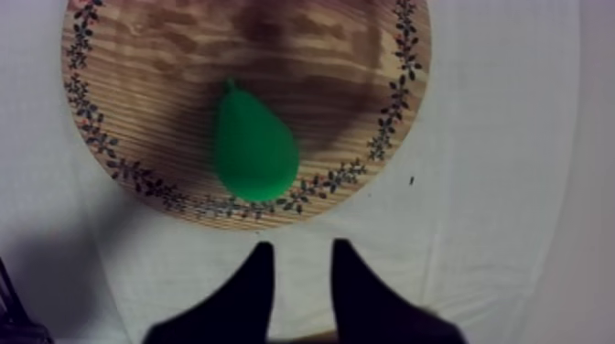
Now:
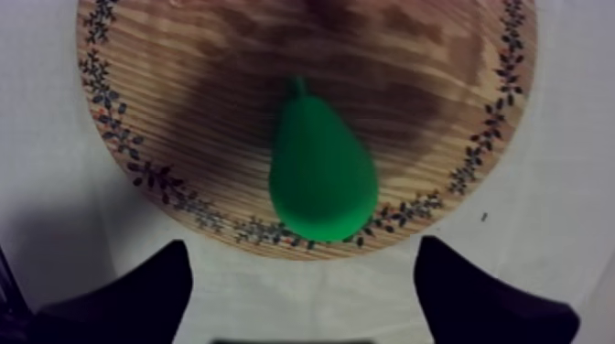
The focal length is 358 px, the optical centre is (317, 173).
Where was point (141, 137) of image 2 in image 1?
[116, 139]
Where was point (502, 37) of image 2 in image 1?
[397, 25]
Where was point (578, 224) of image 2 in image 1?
[511, 182]
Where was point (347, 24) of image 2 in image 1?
[265, 34]
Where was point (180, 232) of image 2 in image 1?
[153, 217]
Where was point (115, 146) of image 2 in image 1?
[96, 149]
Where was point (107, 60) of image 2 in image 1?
[86, 81]
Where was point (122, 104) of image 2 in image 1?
[100, 114]
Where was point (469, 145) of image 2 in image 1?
[381, 117]
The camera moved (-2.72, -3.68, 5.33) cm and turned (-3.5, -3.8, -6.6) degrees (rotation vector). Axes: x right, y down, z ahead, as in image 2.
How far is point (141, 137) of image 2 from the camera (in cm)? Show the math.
Match in image 1: (116, 139)
Lens distortion: too large to triangulate
Estimated depth ≈ 20.0 cm
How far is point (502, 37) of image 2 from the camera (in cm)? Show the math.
Match in image 1: (397, 25)
Lens distortion: too large to triangulate
Estimated depth ≈ 20.2 cm
